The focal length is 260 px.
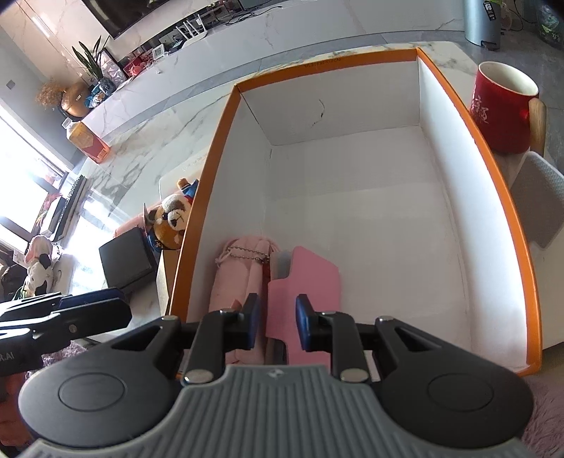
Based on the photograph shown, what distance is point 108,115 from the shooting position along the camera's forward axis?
1852mm

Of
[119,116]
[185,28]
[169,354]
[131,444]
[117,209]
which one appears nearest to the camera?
[131,444]

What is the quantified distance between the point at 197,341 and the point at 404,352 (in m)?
0.059

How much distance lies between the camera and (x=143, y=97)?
1732mm

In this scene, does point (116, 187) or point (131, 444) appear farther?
point (116, 187)

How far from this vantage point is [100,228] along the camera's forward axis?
1.474 feet

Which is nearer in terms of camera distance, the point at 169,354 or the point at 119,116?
the point at 169,354

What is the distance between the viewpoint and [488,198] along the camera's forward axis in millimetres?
132

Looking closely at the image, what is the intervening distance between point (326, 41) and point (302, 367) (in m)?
1.881

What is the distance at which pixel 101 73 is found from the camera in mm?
1577

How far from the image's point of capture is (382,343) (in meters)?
0.073

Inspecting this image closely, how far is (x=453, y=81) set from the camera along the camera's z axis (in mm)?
308

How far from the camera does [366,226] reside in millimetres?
257

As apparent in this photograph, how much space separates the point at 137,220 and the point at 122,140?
47.5 centimetres

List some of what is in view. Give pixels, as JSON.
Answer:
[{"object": "orange box", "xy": [513, 225]}, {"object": "pink case", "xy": [310, 282]}]

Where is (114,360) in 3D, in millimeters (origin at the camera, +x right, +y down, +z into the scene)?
(-45, 33, 56)

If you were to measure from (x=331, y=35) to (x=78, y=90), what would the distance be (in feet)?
7.297

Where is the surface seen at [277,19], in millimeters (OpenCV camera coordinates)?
(-13, -1373, 1233)
